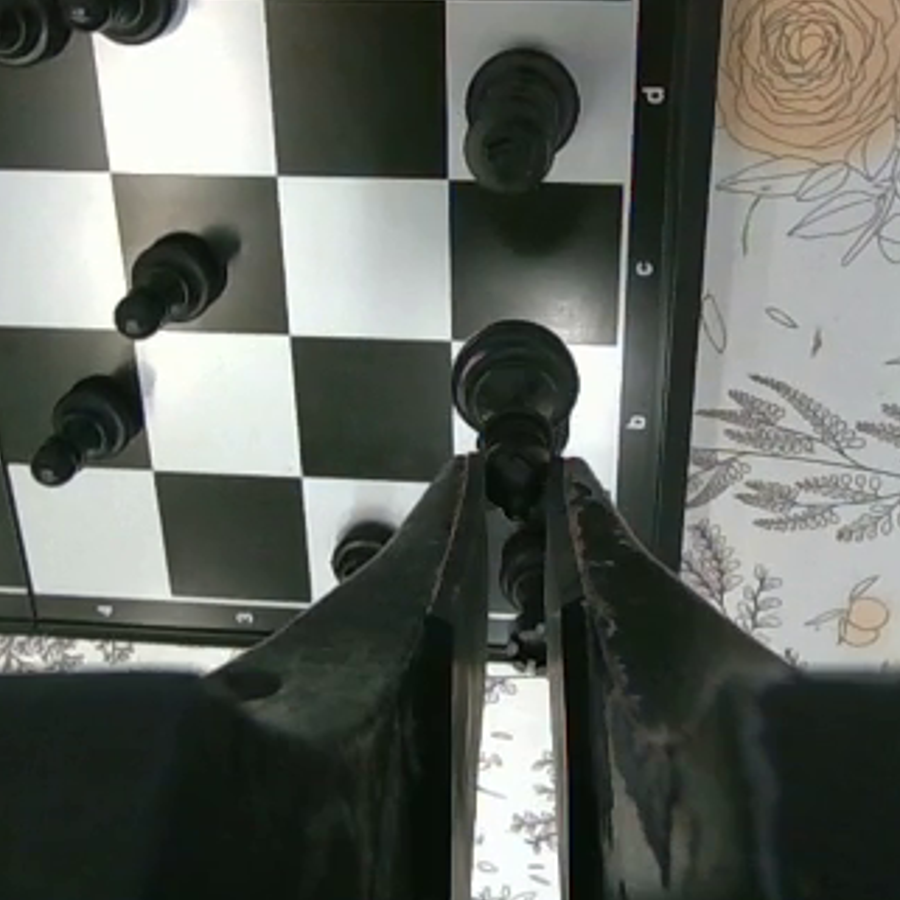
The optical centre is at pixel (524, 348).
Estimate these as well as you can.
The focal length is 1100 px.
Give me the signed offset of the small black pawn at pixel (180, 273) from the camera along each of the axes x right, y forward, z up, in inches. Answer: (-2.5, 8.0, 0.5)
